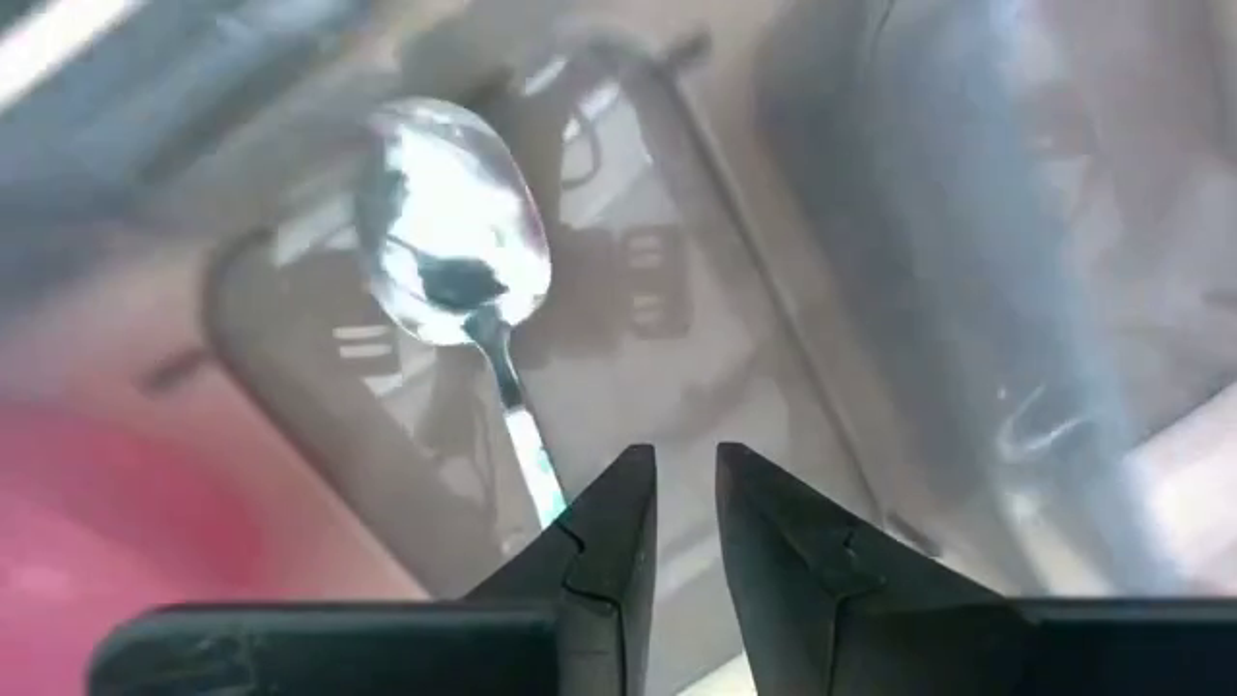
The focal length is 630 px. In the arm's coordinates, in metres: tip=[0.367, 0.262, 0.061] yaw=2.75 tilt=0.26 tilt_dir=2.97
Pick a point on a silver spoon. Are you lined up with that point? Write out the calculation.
Silver spoon: pixel (449, 221)
Spot straight below the gripper: (609, 368)
Offset right in the image ≈ -0.037 m
Offset up in the image ≈ 0.039 m
Image right, in the arm's axes = (cos(yaw), sin(yaw)) = (cos(2.75), sin(2.75)) = (-0.924, 0.382)
Image up, in the arm's axes = (-sin(yaw), cos(yaw)) = (-0.382, -0.924)
Move = offset right * image right + offset up * image up = -0.037 * (-0.924, 0.382) + 0.039 * (-0.382, -0.924) = (0.019, -0.050) m
Goal = tip + move = (0.367, 0.262) + (0.019, -0.050) = (0.386, 0.212) m
Distance to move = sqrt(0.019^2 + (-0.050)^2) = 0.053 m
Lined up (within 0.02 m)? 0.053 >= 0.02, so no
